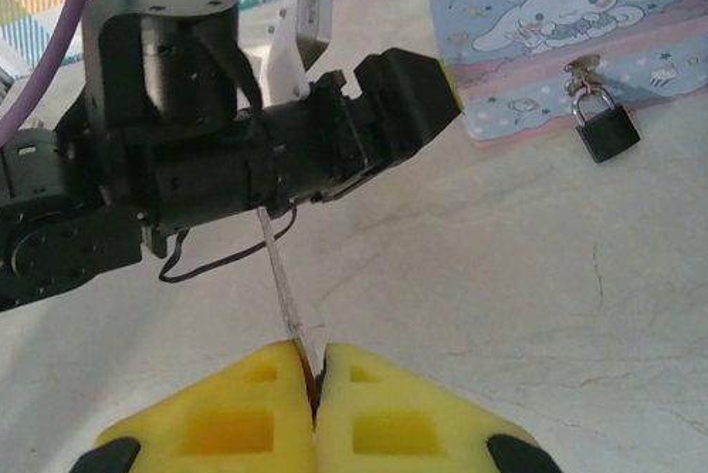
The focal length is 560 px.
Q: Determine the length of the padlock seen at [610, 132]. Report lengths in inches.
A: 2 inches end to end.
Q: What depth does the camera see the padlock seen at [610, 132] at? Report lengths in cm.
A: Depth: 38 centimetres.
